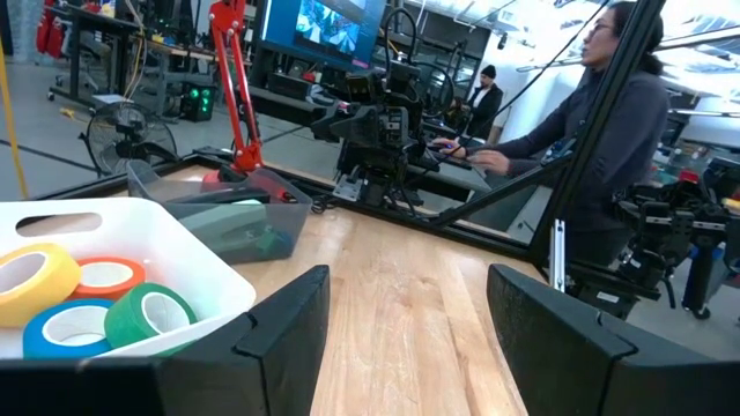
If the hand keeps moving straight where it points, how far until the fingertips are level with the yellow roll at pixel 39,269?
(A) 99 millimeters
(B) 151 millimeters
B
